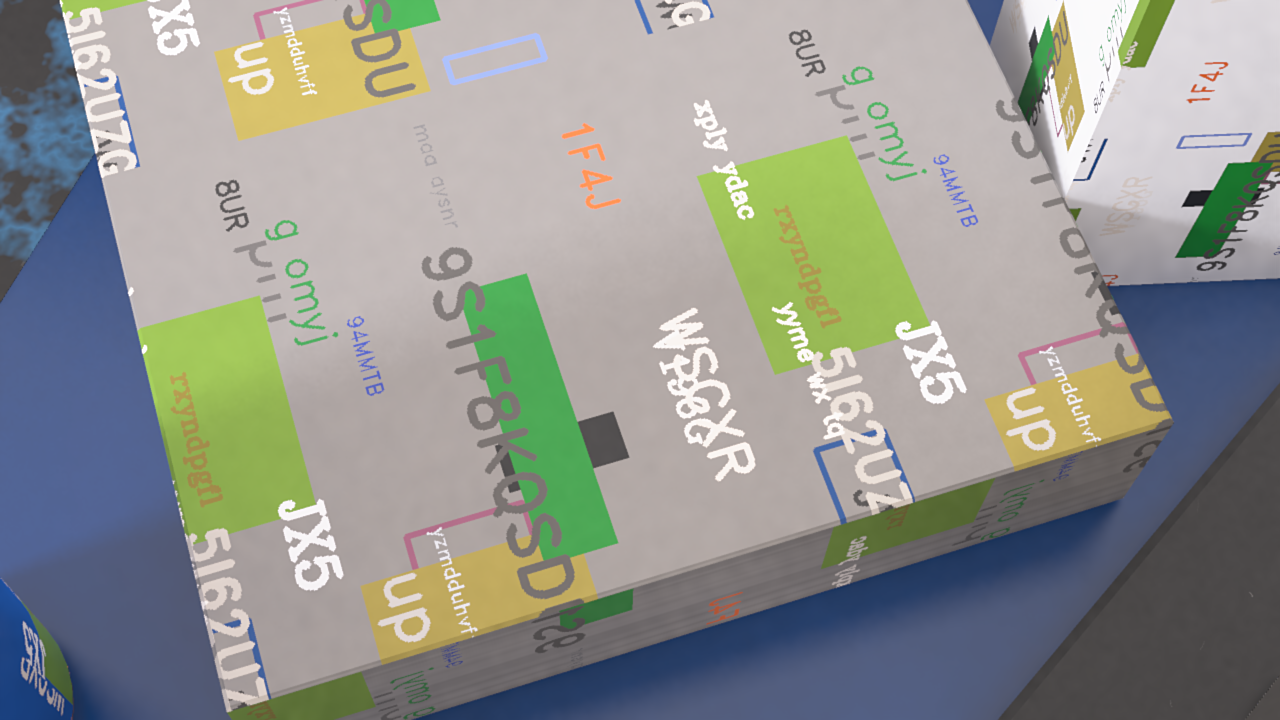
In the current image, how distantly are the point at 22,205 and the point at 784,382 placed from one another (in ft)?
0.608

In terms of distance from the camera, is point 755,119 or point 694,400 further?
point 755,119

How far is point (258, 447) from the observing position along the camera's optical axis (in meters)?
0.358

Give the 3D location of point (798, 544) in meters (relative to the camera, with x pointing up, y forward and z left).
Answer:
(-0.035, 0.356, -0.030)

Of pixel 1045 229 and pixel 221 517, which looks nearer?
pixel 221 517

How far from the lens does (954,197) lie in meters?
0.384

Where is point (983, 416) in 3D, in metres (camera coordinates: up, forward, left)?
(-0.011, 0.363, -0.067)

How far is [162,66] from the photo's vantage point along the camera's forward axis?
1.297 feet

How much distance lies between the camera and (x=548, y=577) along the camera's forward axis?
13.66 inches

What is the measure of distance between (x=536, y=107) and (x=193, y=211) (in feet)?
0.242

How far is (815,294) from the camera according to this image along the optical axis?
1.226 feet

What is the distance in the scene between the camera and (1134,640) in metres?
0.375

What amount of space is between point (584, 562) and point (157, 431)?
11.2cm

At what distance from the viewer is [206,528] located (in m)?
0.350

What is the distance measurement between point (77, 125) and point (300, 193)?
0.086m

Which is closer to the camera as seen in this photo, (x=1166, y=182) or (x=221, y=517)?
(x=221, y=517)

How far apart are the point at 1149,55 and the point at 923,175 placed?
0.060 metres

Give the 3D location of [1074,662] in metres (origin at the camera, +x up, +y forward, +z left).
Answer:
(-0.060, 0.372, -0.087)

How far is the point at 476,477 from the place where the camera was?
0.356 metres

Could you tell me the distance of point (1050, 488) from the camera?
0.376m

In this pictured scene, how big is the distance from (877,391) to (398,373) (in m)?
0.094
